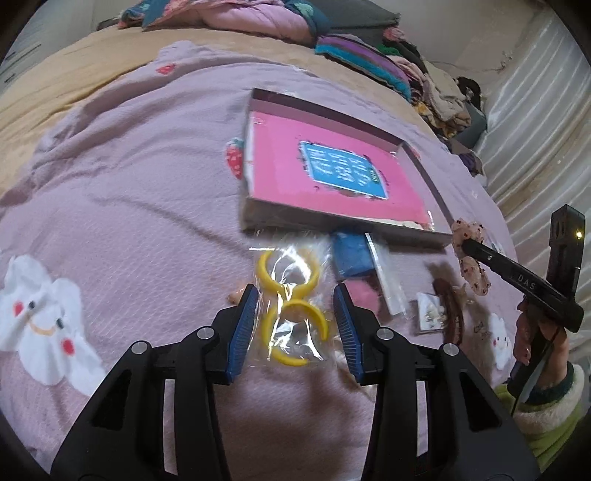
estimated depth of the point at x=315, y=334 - 118 millimeters
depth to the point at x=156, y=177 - 180 millimeters
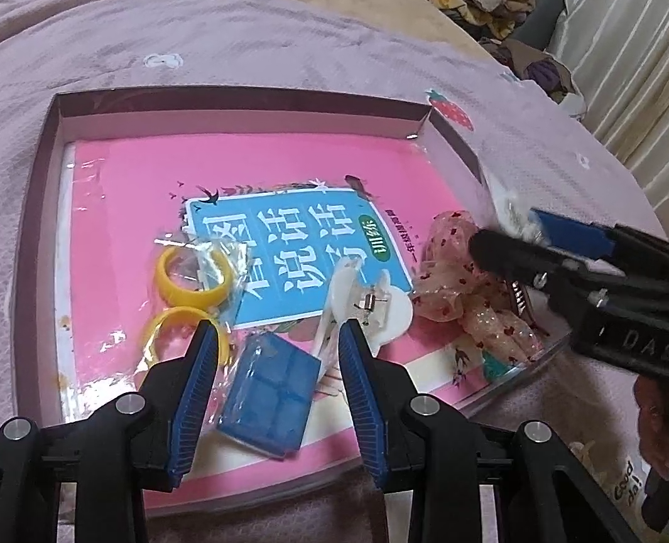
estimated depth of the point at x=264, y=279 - 195 millimeters
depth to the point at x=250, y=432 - 129 millimeters
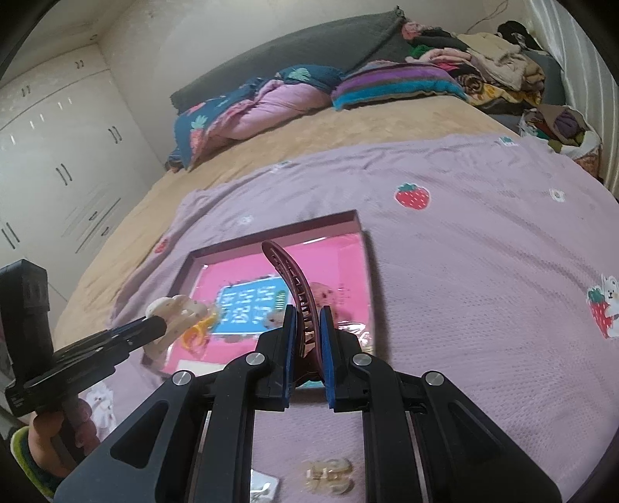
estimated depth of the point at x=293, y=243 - 360 millimeters
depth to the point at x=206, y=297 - 351 millimeters
